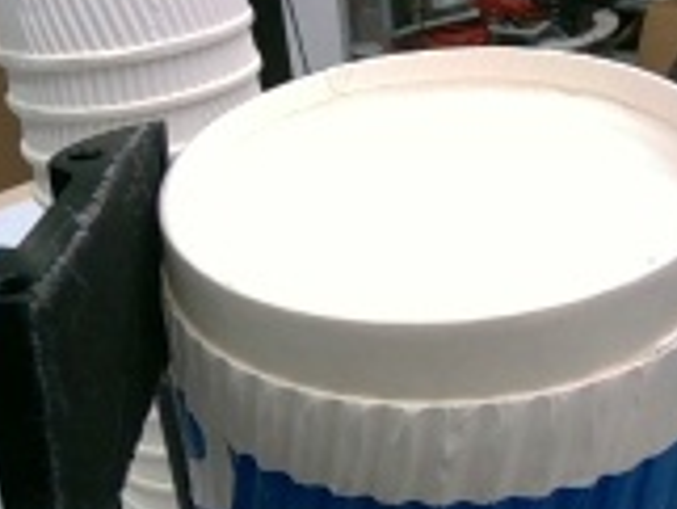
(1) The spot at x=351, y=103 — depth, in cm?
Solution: about 11.9 cm
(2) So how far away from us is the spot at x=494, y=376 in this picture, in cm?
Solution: about 7.2 cm
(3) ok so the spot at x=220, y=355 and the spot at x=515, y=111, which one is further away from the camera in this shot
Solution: the spot at x=515, y=111
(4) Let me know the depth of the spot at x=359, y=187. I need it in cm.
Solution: about 9.5 cm
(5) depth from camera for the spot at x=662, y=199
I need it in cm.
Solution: about 8.6 cm
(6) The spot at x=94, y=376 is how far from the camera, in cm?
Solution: about 8.2 cm
